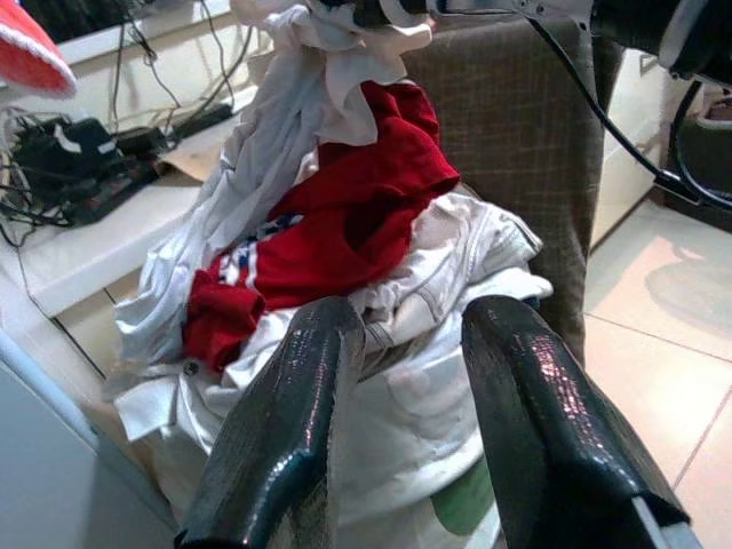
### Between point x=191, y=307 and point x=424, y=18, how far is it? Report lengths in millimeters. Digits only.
266

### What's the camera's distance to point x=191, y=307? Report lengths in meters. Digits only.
0.335

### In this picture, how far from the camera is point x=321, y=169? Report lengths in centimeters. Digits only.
39.8

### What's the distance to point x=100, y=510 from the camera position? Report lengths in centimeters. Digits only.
36.7

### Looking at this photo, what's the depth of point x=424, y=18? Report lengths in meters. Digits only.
0.317

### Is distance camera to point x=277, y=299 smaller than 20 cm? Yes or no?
No

